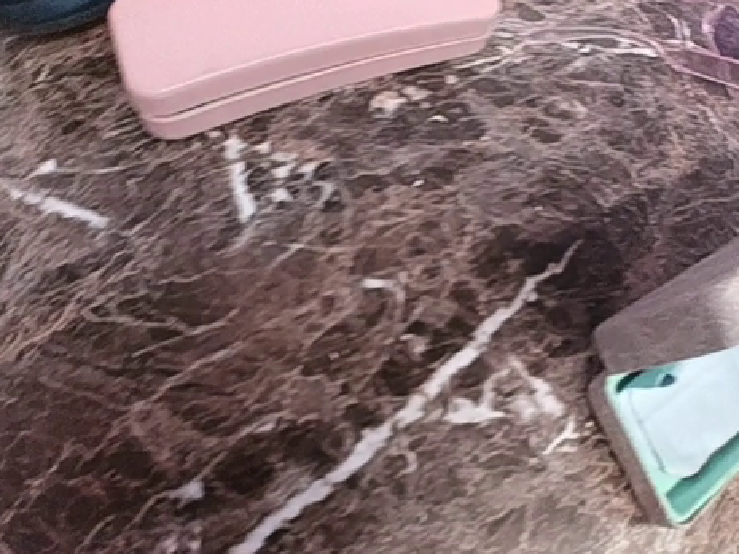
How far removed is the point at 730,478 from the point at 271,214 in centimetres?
19.9

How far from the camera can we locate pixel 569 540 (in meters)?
0.166

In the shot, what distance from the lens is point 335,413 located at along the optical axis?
0.570 feet

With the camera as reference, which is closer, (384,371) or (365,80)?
(384,371)

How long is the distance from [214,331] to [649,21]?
1.001 feet

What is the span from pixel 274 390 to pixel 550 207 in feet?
0.430

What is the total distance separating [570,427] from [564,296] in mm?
50

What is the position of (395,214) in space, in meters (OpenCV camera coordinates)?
(0.010, -0.024, 0.204)

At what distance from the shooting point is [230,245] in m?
0.191

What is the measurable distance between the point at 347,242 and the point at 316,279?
0.060ft

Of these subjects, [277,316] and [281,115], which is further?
[281,115]

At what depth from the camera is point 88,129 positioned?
0.663 ft

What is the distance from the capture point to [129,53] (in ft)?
0.600

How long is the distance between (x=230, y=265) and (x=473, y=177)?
101 mm

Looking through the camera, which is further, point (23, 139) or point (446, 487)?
point (23, 139)

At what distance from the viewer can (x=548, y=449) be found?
0.178 meters

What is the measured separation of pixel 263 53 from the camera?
19.0cm

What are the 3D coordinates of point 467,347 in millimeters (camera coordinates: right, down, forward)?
(34, 25, 188)

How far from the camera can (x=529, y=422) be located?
0.181m

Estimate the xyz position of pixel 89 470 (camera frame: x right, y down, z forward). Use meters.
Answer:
(-0.092, 0.061, 0.155)

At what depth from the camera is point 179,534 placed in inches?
5.98
